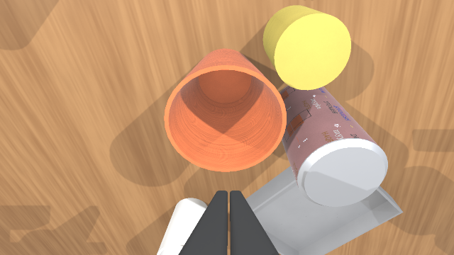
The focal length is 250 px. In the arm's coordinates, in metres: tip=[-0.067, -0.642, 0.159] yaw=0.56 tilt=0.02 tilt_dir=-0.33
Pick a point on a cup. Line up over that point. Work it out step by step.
Cup: pixel (225, 114)
Where the gripper would land: (226, 72)
Error right in the image ≈ -0.001 m
Error up in the image ≈ -0.038 m
Image right, in the arm's axes = (cos(yaw), sin(yaw)) = (cos(0.56), sin(0.56)) = (0.847, 0.531)
Image up, in the arm's axes = (-sin(yaw), cos(yaw)) = (-0.531, 0.847)
Move = error right * image right + error up * image up = -0.001 * (0.847, 0.531) + (-0.038) * (-0.531, 0.847) = (0.019, -0.033) m
Target = tip + move = (-0.067, -0.642) + (0.019, -0.033) = (-0.048, -0.675) m
Distance to move = sqrt(0.019^2 + (-0.033)^2) = 0.038 m
Already lined up (within 0.02 m)? 0.038 >= 0.02, so no
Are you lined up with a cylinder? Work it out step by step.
Cylinder: pixel (306, 47)
Where the gripper would land: (226, 72)
Error right in the image ≈ 0.061 m
Error up in the image ≈ 0.039 m
Image right, in the arm's axes = (cos(yaw), sin(yaw)) = (cos(0.56), sin(0.56)) = (0.847, 0.531)
Image up, in the arm's axes = (-sin(yaw), cos(yaw)) = (-0.531, 0.847)
Move = error right * image right + error up * image up = 0.061 * (0.847, 0.531) + 0.039 * (-0.531, 0.847) = (0.031, 0.065) m
Target = tip + move = (-0.067, -0.642) + (0.031, 0.065) = (-0.036, -0.577) m
Distance to move = sqrt(0.031^2 + 0.065^2) = 0.072 m
Lined up (within 0.02 m)? 0.072 >= 0.02, so no
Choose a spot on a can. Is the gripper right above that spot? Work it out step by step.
Can: pixel (329, 149)
Where the gripper would land: (226, 72)
Error right in the image ≈ 0.070 m
Error up in the image ≈ -0.017 m
Image right, in the arm's axes = (cos(yaw), sin(yaw)) = (cos(0.56), sin(0.56)) = (0.847, 0.531)
Image up, in the arm's axes = (-sin(yaw), cos(yaw)) = (-0.531, 0.847)
Move = error right * image right + error up * image up = 0.070 * (0.847, 0.531) + (-0.017) * (-0.531, 0.847) = (0.068, 0.023) m
Target = tip + move = (-0.067, -0.642) + (0.068, 0.023) = (0.001, -0.619) m
Distance to move = sqrt(0.068^2 + 0.023^2) = 0.072 m
Lined up (within 0.02 m)? 0.072 >= 0.02, so no
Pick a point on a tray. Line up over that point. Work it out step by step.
Tray: pixel (313, 221)
Where the gripper would land: (226, 72)
Error right in the image ≈ 0.134 m
Error up in the image ≈ -0.238 m
Image right, in the arm's axes = (cos(yaw), sin(yaw)) = (cos(0.56), sin(0.56)) = (0.847, 0.531)
Image up, in the arm's axes = (-sin(yaw), cos(yaw)) = (-0.531, 0.847)
Move = error right * image right + error up * image up = 0.134 * (0.847, 0.531) + (-0.238) * (-0.531, 0.847) = (0.240, -0.130) m
Target = tip + move = (-0.067, -0.642) + (0.240, -0.130) = (0.173, -0.772) m
Distance to move = sqrt(0.240^2 + (-0.130)^2) = 0.273 m
Already lined up (within 0.02 m)? 0.273 >= 0.02, so no
